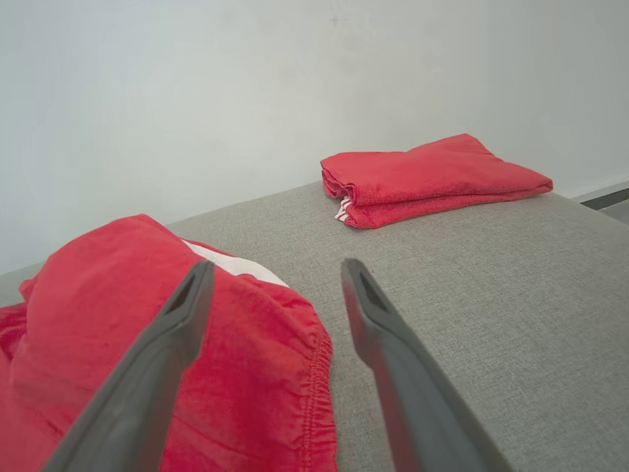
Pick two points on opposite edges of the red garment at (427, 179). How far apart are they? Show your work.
Real size ~ 20.6 cm
Edges: (328, 195), (518, 165)
Size in the image = sqrt((518 - 328)**2 + (195 - 165)**2) = 192 px
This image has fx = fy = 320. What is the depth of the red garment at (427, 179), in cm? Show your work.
Distance = focal length * real size / size in the image = 320 * 20.6 / 192 = 34.3 cm
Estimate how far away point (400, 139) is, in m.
0.618
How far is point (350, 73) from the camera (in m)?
0.550
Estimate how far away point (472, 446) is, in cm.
5.3
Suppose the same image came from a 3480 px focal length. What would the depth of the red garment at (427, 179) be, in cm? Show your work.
Distance = focal length * real size / size in the image = 3480 * 20.6 / 192 = 373.4 cm
